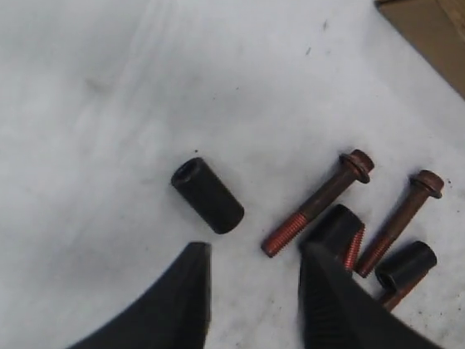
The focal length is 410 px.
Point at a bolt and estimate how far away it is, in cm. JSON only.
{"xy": [427, 184], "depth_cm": 23.7}
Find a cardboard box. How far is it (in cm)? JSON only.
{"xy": [438, 14], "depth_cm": 19.3}
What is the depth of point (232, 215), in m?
0.182
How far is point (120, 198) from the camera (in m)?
0.177
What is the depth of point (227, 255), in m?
0.205
